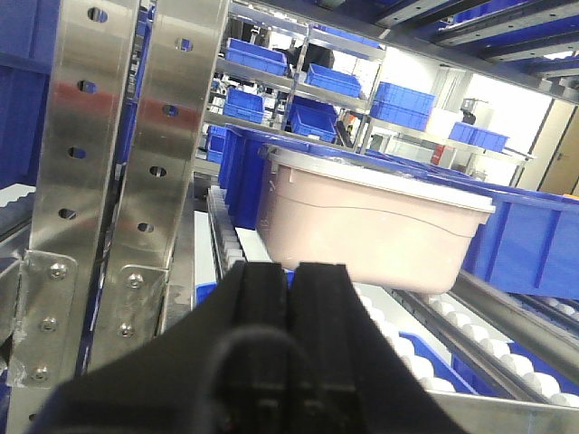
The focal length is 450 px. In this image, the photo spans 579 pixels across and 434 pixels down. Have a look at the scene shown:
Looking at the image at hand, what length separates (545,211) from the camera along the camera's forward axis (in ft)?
2.555

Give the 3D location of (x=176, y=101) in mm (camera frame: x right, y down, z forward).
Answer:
(-77, -72, 339)

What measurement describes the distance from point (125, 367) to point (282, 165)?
50.0cm

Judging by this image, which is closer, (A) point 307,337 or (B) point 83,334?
(A) point 307,337

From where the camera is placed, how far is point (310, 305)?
9.5 cm

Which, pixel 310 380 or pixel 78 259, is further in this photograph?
pixel 78 259

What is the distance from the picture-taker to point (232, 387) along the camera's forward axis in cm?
7.2

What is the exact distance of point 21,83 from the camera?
0.576 meters

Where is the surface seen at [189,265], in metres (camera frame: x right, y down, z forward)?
(-0.078, 0.060, 0.392)

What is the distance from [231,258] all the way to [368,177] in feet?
0.643

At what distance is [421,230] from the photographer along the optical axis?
0.599 metres

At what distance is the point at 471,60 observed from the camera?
40.72 inches

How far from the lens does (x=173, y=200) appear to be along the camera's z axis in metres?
0.369

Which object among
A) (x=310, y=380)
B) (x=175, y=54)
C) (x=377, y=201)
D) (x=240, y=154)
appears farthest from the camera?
(x=240, y=154)

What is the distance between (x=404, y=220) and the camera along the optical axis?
1.923 ft

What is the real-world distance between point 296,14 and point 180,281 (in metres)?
0.766

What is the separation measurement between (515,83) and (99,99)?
102.7 centimetres

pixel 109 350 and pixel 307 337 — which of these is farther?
pixel 109 350

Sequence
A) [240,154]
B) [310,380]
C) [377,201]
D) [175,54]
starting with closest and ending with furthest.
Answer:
[310,380], [175,54], [377,201], [240,154]

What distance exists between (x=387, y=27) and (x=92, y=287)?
86.0cm

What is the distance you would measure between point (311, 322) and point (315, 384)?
0.058 feet

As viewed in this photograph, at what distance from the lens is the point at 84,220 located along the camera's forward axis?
353mm

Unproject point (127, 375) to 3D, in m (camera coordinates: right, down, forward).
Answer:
(-0.022, 0.026, 0.065)
